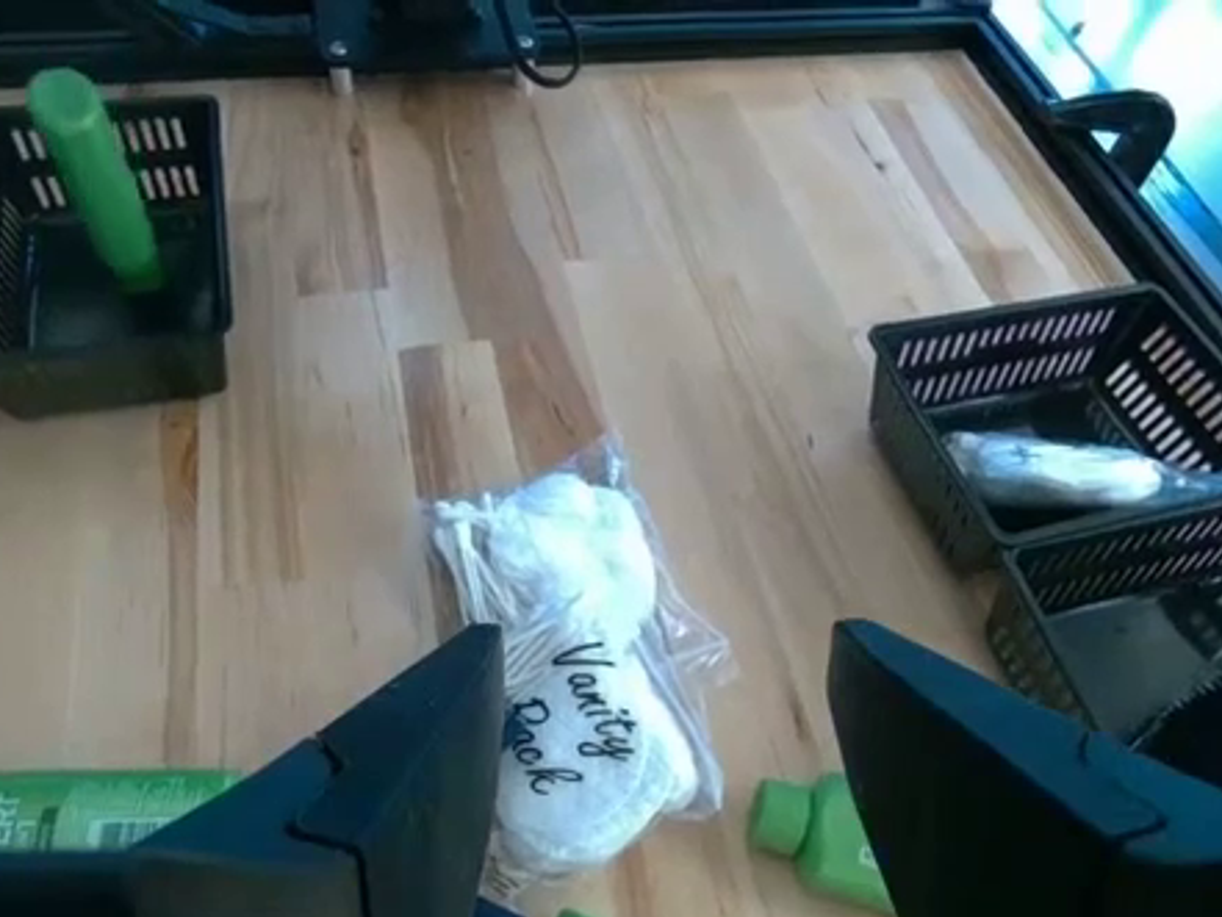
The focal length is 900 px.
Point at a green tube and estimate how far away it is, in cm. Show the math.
Pixel: (65, 106)
Edge pixels: (50, 71), (147, 288)
Size in the image = √((147 − 50)² + (288 − 71)²) = 238 px
Actual size ≈ 9.7 cm
Depth = focal length × actual size ÷ size in the image = 900 × 9.7 ÷ 238 = 36.7 cm
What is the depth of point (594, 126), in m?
0.523
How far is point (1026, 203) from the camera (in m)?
0.523
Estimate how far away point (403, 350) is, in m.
0.416
